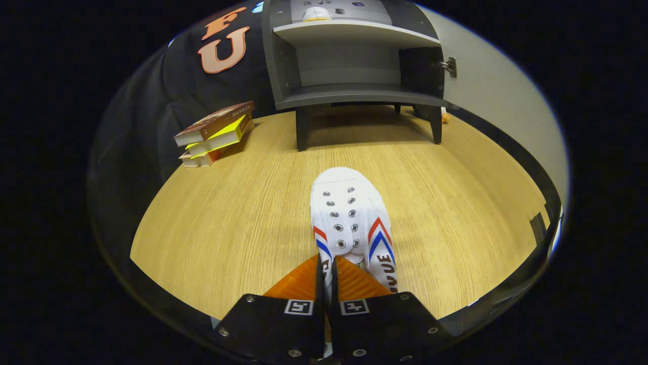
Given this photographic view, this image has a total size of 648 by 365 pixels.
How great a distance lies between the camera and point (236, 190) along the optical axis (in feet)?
0.908

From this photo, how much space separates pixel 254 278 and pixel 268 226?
0.086 metres

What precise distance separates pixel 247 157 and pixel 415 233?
15.18 inches

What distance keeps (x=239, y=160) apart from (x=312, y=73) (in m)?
0.402

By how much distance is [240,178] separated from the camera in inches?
11.95

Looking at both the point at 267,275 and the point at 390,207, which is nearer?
the point at 267,275

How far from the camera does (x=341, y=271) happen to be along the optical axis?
0.112 meters

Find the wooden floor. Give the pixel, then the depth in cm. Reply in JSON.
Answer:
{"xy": [243, 213], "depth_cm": 23.5}

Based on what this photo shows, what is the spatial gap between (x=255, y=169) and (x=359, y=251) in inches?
10.96

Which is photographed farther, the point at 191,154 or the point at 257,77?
the point at 257,77

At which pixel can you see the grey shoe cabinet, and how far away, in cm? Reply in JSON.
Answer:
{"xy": [355, 94], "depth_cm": 24.9}

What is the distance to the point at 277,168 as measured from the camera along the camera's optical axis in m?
0.315

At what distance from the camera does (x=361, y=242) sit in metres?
0.145

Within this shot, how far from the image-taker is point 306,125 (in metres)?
0.325

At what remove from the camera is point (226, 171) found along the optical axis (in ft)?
1.083

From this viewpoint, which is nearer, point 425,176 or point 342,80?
point 425,176

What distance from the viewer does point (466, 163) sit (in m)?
0.271

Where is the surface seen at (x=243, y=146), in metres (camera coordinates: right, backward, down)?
(-0.244, -0.418, -0.141)

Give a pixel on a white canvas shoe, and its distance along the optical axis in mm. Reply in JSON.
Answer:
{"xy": [350, 216], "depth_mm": 158}

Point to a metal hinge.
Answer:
(449, 66)

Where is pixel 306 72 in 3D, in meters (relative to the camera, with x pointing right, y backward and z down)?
(-0.073, -0.415, -0.442)
